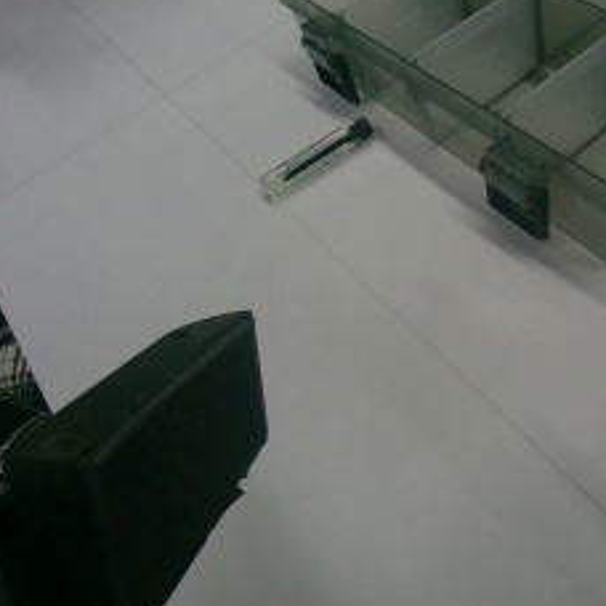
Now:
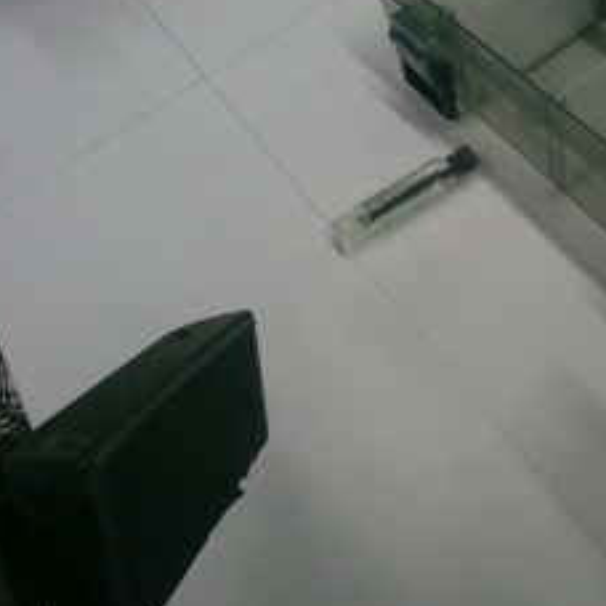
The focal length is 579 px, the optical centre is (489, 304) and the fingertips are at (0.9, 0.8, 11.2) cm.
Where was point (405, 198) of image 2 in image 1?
[317, 158]
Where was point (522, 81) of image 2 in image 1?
[389, 54]
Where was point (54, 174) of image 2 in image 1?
[43, 173]
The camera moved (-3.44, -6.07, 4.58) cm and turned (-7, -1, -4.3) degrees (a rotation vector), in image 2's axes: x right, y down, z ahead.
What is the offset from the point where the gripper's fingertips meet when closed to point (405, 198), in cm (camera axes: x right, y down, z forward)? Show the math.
Match in image 1: (317, 158)
Lens distortion: small
With the camera's turn undone = (317, 158) rotated by (7, 1, 4.3) degrees = (336, 68)
Shift in y = 68 - 198 = -130 px
Pixels from centre = 68 - 304 = -236 px
Depth = (focal length * move down - pixels from centre * move ahead) / shift = (579 * (-6.07) - (-236) * 4.58) / (-130) = (-3514.53 - (-1080.88)) / (-130) = -2433.65 / (-130) = 18.7 cm
Right of the camera = (x - centre x) * depth / focal length = (405 - 489) * 18.7 / 579 = -2.7 cm
Down from the camera = (y - centre y) * depth / focal length = (198 - 304) * 18.7 / 579 = -3.4 cm
From the fingertips = (right, down, depth) - fingertips = (-2.7, -3.4, 18.7) - (0.9, 0.8, 11.2) = (-3.6, -4.2, 7.5) cm
Between the fingers? no
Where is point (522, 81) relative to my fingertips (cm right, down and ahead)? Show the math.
Match in image 1: (389, 54)
Lens distortion: small
With the camera's turn undone = (389, 54) rotated by (7, 1, 4.3) degrees = (416, -41)
Shift in y = -41 - 81 = -122 px
Pixels from centre = -41 - 304 = -345 px
Depth = (focal length * move down - pixels from centre * move ahead) / shift = (579 * (-6.07) - (-345) * 4.58) / (-122) = (-3514.53 - (-1580.1)) / (-122) = -1934.43 / (-122) = 15.9 cm
Right of the camera = (x - centre x) * depth / focal length = (522 - 489) * 15.9 / 579 = 0.9 cm
Down from the camera = (y - centre y) * depth / focal length = (81 - 304) * 15.9 / 579 = -6.1 cm
From the fingertips = (right, down, depth) - fingertips = (0.9, -6.1, 15.9) - (0.9, 0.8, 11.2) = (0.0, -6.9, 4.7) cm
Between the fingers? no
